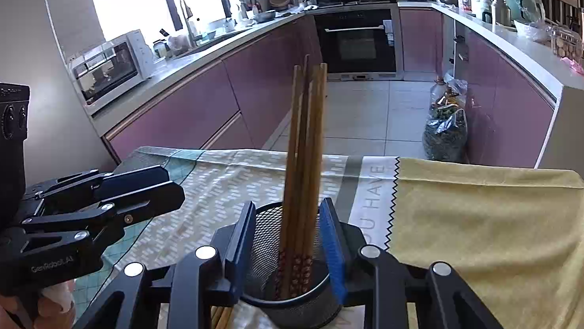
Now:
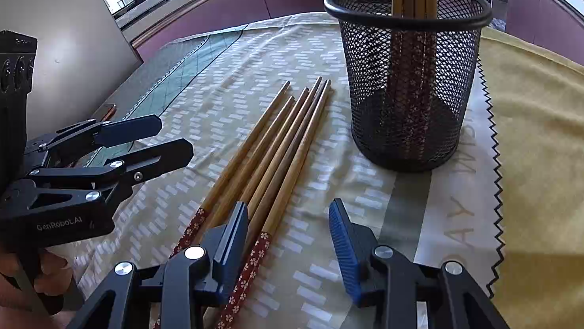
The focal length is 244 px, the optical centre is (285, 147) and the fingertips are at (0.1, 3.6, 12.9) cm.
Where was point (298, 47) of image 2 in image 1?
[237, 197]
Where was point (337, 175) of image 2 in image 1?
out of view
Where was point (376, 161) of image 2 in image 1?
[274, 322]
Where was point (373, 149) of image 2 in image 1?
[273, 312]
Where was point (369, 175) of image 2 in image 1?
out of view
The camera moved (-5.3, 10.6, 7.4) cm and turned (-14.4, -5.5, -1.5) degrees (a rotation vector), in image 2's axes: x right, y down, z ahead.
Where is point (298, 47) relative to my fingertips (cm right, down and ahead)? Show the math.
In image 1: (237, 197)
Lens distortion: too large to triangulate
Depth: about 28.3 cm
Right of the camera: about 1.6 cm
Down from the camera: about -12.4 cm
Offset = (right, down, depth) - fingertips = (1.6, -12.4, 28.3) - (0.1, 3.6, 12.9) = (1.5, -16.0, 15.4) cm
Would the fingertips close on that exact spot? no
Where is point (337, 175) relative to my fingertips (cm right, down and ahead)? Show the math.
In image 1: out of view, so can't triangulate
Depth: about 15.2 cm
Right of the camera = (x - centre x) * depth / focal length = (337 - 285) * 15.2 / 244 = 3.2 cm
Down from the camera = (y - centre y) * depth / focal length = (175 - 147) * 15.2 / 244 = 1.7 cm
Offset = (right, down, depth) - fingertips = (3.2, 1.7, 15.2) - (0.1, 3.6, 12.9) = (3.1, -1.9, 2.3) cm
Would the fingertips close on that exact spot? no
